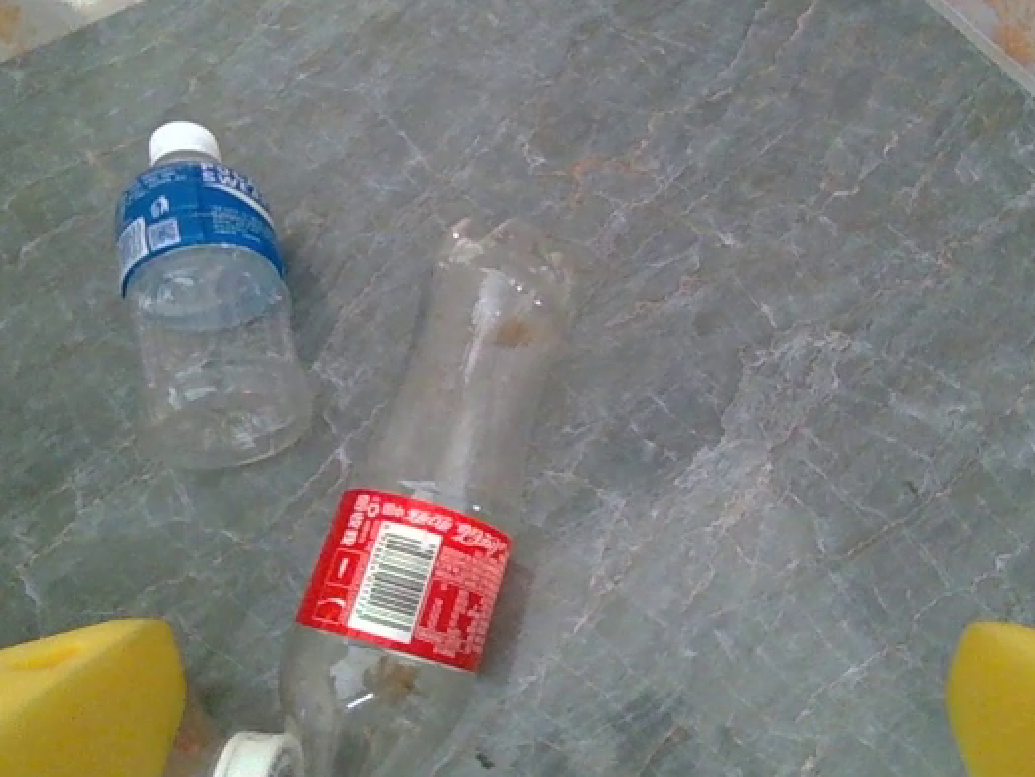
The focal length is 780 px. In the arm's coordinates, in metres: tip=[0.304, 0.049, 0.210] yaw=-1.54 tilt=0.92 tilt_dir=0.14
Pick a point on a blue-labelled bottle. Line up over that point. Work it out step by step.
Blue-labelled bottle: pixel (199, 253)
Where the gripper would land: (647, 715)
Error right in the image ≈ -0.164 m
Error up in the image ≈ 0.165 m
Image right, in the arm's axes = (cos(yaw), sin(yaw)) = (cos(-1.54), sin(-1.54)) = (0.031, -1.000)
Image up, in the arm's axes = (-sin(yaw), cos(yaw)) = (1.000, 0.031)
Move = error right * image right + error up * image up = -0.164 * (0.031, -1.000) + 0.165 * (1.000, 0.031) = (0.160, 0.169) m
New position = tip + move = (0.304, 0.049) + (0.160, 0.169) = (0.464, 0.218) m
Distance to move = sqrt(0.160^2 + 0.169^2) = 0.233 m
Lined up before moving (within 0.02 m)? 0.233 >= 0.02, so no
